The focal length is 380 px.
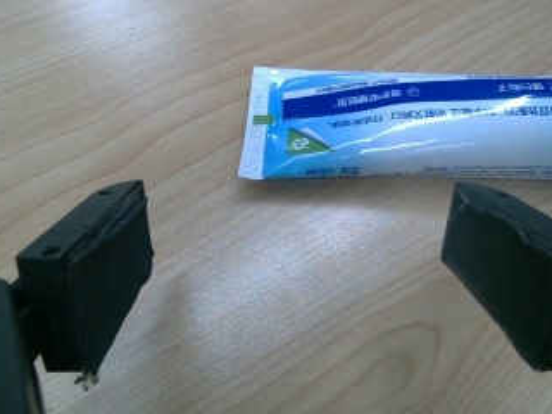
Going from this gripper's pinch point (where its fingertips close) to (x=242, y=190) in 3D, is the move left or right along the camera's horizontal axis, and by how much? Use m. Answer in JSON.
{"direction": "left", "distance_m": 0.022}

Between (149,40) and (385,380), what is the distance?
0.176 metres

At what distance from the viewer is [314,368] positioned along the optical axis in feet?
0.369

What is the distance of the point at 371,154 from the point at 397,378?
72 millimetres

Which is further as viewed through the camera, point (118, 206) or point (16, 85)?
point (16, 85)

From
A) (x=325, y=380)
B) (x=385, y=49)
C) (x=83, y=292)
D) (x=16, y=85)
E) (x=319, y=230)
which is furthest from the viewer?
(x=385, y=49)

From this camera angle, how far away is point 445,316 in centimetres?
12.2

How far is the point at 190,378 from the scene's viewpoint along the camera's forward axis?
110 millimetres

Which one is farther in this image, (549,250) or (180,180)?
(180,180)

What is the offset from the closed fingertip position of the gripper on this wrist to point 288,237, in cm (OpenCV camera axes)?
(-0.5, 0.9, 2.1)

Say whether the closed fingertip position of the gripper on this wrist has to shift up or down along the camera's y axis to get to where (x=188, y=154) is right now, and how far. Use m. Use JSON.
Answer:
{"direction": "up", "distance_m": 0.023}

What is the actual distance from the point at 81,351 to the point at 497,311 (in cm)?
8.6

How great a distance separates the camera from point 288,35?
0.613ft

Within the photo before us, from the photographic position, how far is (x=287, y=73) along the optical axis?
0.158 m

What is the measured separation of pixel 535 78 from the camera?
0.443 feet

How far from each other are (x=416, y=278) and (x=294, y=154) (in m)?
0.060

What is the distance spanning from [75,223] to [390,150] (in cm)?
10.1

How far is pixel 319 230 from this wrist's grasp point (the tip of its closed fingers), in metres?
0.025

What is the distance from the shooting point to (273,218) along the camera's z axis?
0.136 meters

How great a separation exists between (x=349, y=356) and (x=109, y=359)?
7.2 cm

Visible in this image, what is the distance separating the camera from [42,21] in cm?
18.4

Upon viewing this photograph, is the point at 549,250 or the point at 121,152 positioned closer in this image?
the point at 549,250

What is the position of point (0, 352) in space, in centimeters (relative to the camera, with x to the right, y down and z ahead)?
(-3.8, 2.0, 5.1)

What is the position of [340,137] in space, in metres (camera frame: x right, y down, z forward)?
(0.023, -0.025, 0.134)

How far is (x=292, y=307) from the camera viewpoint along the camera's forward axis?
0.121 meters

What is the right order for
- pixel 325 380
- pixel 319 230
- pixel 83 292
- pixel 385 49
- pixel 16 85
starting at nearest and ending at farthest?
pixel 83 292, pixel 325 380, pixel 319 230, pixel 16 85, pixel 385 49

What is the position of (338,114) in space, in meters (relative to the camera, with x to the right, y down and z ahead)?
(0.023, -0.034, 0.140)
